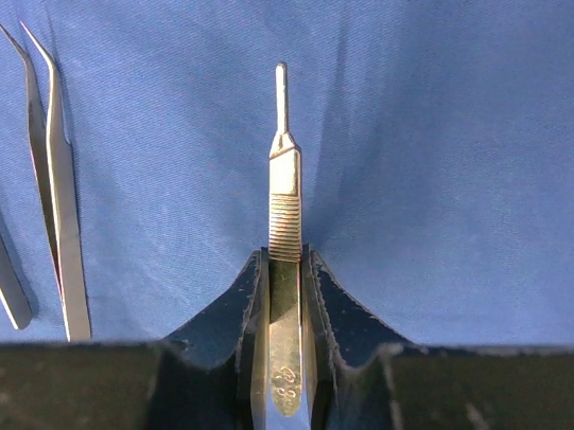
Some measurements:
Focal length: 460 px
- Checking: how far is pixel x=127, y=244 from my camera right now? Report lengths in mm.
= 167
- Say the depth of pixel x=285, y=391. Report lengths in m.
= 0.143
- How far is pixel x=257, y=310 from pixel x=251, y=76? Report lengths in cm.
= 7.4
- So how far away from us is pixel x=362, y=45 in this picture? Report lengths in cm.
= 13.0
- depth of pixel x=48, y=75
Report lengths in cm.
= 14.2
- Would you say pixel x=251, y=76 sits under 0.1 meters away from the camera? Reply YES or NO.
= NO
